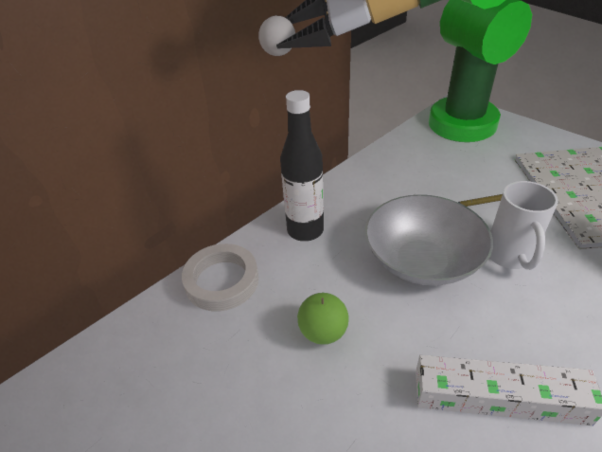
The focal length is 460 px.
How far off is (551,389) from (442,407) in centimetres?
11.2

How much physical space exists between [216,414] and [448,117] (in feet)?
2.261

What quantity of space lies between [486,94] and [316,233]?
0.434 m

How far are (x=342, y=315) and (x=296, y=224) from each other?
0.191 m

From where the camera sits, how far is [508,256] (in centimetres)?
64.4

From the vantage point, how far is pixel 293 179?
0.639 meters

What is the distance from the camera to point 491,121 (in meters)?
0.882

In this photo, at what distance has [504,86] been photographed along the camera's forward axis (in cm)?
261.6

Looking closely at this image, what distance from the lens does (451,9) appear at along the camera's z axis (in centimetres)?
80.3

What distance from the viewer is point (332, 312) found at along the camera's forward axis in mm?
547

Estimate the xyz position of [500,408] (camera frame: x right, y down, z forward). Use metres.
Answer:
(0.212, 0.195, 0.492)

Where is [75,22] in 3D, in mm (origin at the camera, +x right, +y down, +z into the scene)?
(-356, -321, 711)

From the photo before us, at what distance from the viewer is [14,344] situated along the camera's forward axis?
89.7 centimetres

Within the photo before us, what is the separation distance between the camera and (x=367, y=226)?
0.659 meters

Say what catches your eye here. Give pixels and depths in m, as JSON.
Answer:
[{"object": "bottle", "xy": [302, 171], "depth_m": 0.628}, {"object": "ball", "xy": [275, 34], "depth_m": 0.628}, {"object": "box", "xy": [509, 389], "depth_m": 0.485}]
